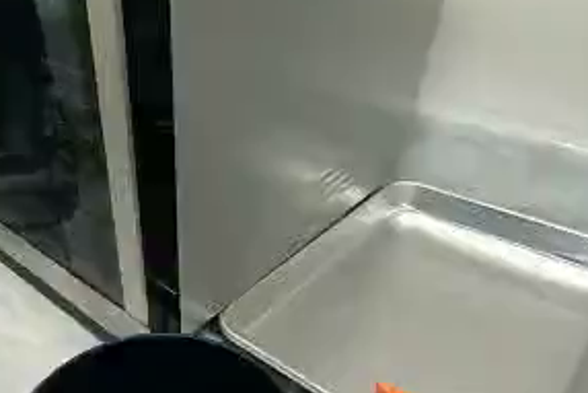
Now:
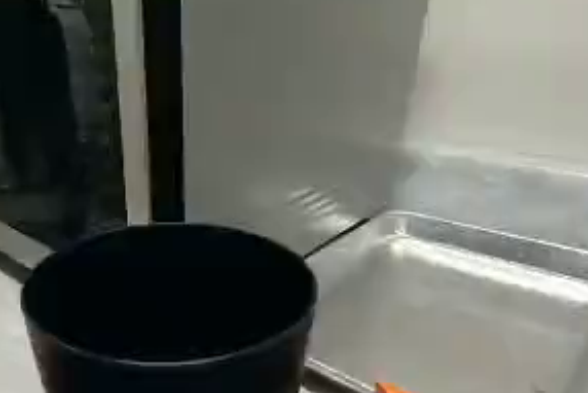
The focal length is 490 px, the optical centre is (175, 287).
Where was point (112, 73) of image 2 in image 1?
[93, 97]
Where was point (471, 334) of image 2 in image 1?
[471, 333]
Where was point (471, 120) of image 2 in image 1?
[492, 84]
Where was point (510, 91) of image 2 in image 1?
[538, 55]
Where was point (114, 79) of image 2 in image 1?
[95, 103]
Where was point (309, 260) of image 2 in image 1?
[309, 248]
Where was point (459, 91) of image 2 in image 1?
[481, 51]
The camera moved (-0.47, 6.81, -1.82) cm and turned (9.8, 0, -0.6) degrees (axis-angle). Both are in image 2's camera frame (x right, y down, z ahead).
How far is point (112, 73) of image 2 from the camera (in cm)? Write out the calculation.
Same point in image 1: (93, 97)
Lens distortion: small
With the camera's turn undone = (93, 97) rotated by (-9.8, 0, 0.6) degrees = (98, 187)
Disparity in y = 187 - 73 = 114 px
Pixels from centre = 187 - 287 = -100 px
Depth = (focal length * move down - pixels from centre * move ahead) / disparity = (490 * 6.81 - (-100) * (-1.82)) / 114 = (3336.9 - 182) / 114 = 3154.9 / 114 = 27.7 cm
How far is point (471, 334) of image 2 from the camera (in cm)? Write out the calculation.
Same point in image 1: (471, 333)
Lens distortion: small
With the camera's turn undone = (471, 333) rotated by (-9.8, 0, 0.6) degrees = (480, 423)
Disparity in y = 423 - 334 = 89 px
Pixels from centre = 423 - 287 = 136 px
Depth = (focal length * move down - pixels from centre * move ahead) / disparity = (490 * 6.81 - 136 * (-1.82)) / 89 = (3336.9 - (-247.52)) / 89 = 3584.42 / 89 = 40.3 cm
